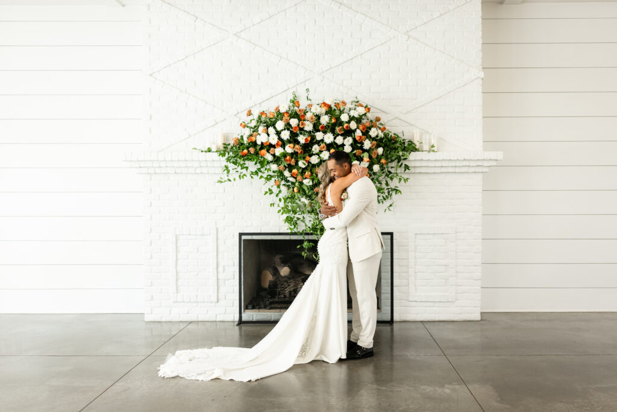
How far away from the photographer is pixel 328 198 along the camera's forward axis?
4.14 meters

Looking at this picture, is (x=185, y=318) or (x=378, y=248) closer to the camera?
(x=378, y=248)

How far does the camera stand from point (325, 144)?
4715 millimetres

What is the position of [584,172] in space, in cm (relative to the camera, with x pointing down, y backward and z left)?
(-39, -555, -323)

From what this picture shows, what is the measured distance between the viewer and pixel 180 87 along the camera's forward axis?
5.20m

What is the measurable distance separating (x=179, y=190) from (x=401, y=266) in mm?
2584

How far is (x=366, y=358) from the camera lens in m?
3.96

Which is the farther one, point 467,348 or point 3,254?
point 3,254

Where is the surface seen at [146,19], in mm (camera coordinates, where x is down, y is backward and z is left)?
(-2046, -5191, 1772)

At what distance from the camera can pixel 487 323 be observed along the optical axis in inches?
200

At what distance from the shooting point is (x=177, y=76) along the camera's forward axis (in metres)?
5.20

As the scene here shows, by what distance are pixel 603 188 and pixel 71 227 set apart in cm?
629

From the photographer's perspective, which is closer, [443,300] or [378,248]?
[378,248]

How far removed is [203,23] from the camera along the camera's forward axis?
204 inches

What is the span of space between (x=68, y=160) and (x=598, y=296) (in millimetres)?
6441

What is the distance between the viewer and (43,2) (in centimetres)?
554

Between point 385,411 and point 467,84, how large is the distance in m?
3.63

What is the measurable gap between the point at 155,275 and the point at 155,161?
126cm

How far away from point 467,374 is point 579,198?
123 inches

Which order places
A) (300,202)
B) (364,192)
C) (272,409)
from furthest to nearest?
(300,202) → (364,192) → (272,409)

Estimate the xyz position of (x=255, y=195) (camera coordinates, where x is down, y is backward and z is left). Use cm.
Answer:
(-12, -520, 58)

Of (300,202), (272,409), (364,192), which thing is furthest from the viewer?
(300,202)

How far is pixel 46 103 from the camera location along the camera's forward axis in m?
5.61
